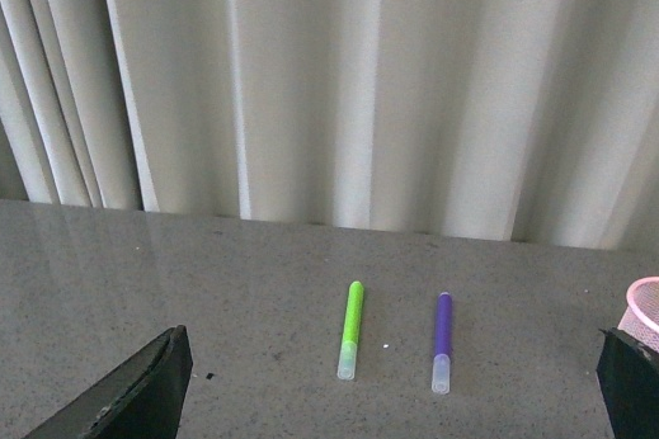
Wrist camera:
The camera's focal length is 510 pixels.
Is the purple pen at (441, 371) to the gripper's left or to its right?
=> right
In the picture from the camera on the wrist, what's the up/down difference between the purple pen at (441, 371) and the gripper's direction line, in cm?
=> 26cm down
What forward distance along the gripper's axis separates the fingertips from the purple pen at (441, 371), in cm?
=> around 26cm
